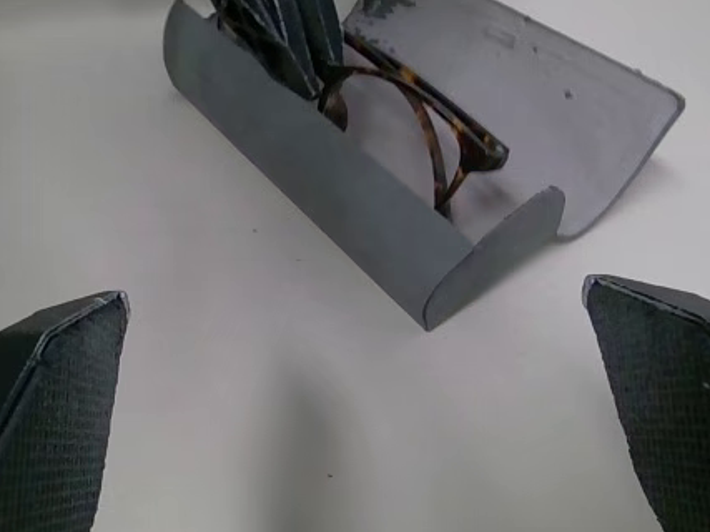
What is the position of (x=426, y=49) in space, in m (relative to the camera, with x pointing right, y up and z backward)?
(0.028, 0.086, -0.264)

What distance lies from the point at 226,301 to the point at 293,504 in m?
0.064

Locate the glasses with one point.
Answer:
[409,123]

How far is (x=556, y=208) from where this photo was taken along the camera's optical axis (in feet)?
0.678

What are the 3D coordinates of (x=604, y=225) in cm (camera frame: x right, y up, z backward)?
(8.4, 1.4, -23.0)

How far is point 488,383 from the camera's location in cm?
18.2

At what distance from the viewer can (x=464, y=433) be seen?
171 mm

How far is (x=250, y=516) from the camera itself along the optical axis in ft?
0.487

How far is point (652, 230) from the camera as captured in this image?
9.09 inches

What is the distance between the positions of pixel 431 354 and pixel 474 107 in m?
0.109

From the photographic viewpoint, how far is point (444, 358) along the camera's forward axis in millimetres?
187

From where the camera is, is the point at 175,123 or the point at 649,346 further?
the point at 175,123

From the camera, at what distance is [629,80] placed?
8.84 inches

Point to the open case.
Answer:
(351, 198)

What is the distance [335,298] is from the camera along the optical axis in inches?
7.78

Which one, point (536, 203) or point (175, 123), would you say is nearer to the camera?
point (536, 203)

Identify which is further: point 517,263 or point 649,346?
point 517,263

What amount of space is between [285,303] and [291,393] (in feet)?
0.102

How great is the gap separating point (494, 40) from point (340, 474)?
0.558ft
